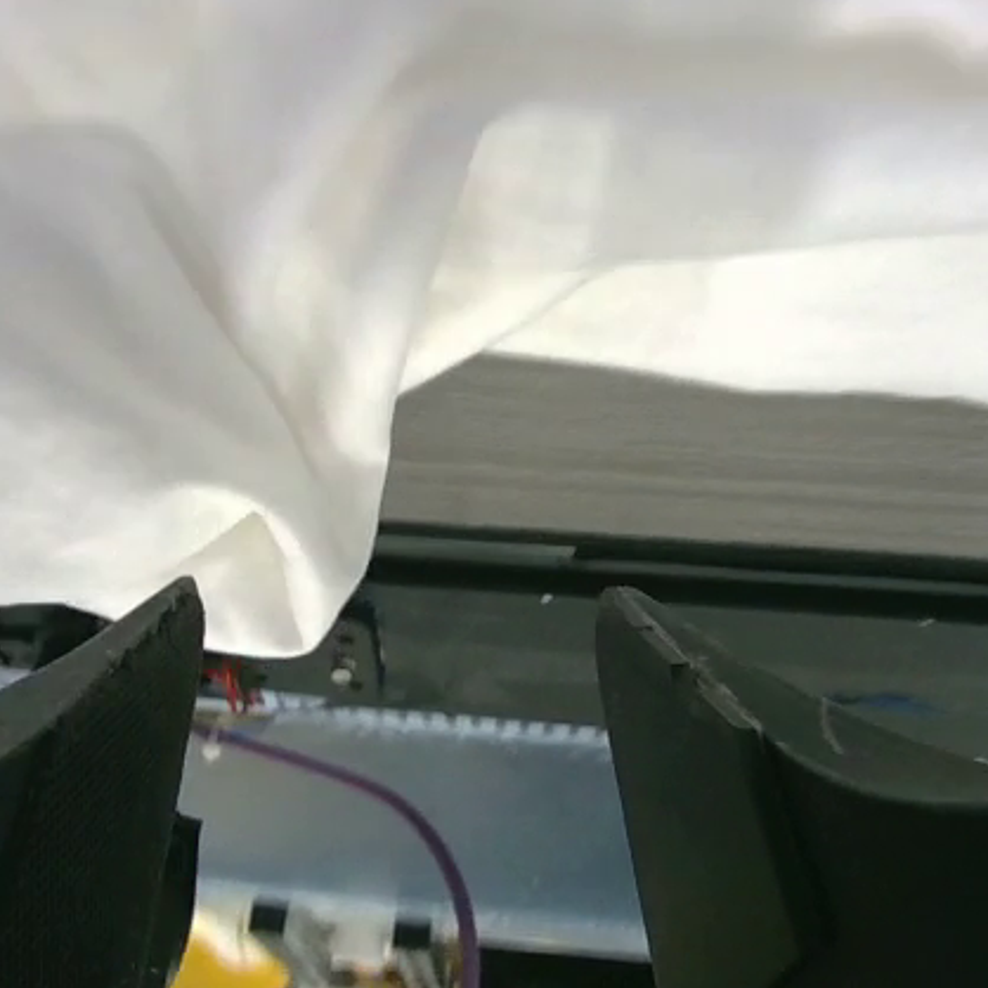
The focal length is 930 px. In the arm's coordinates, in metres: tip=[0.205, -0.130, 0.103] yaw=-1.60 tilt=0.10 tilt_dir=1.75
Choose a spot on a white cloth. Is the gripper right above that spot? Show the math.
White cloth: pixel (81, 221)
Spot straight below the gripper: (442, 307)
Error right in the image ≈ -0.066 m
Error up in the image ≈ 0.026 m
Image right, in the arm's axes = (cos(yaw), sin(yaw)) = (cos(-1.60), sin(-1.60)) = (-0.029, -1.000)
Image up, in the arm's axes = (-sin(yaw), cos(yaw)) = (1.000, -0.029)
Move = error right × image right + error up × image up = -0.066 × (-0.029, -1.000) + 0.026 × (1.000, -0.029) = (0.028, 0.065) m
Goal = tip + move = (0.205, -0.130) + (0.028, 0.065) = (0.233, -0.065) m
Distance to move = √(0.028² + 0.065²) = 0.071 m
Lined up (within 0.02 m)? 0.071 ≥ 0.02, so no
